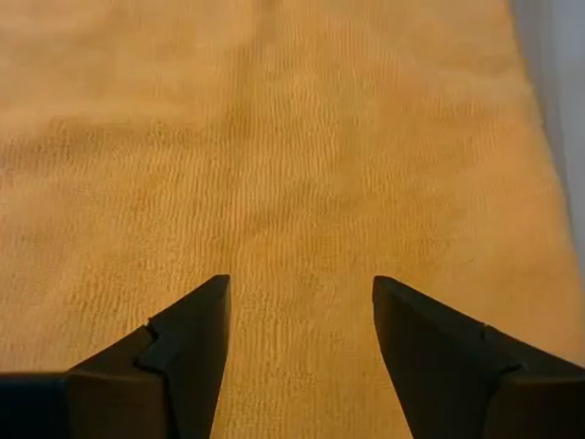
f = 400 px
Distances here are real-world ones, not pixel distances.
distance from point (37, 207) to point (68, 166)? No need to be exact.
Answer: 0.02 m
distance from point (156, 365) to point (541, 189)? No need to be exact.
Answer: 0.20 m
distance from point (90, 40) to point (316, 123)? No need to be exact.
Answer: 0.11 m
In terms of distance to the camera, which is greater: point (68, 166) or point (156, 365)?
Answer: Point (68, 166)
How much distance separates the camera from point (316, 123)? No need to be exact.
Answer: 0.18 m
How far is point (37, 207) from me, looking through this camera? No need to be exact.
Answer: 0.14 m
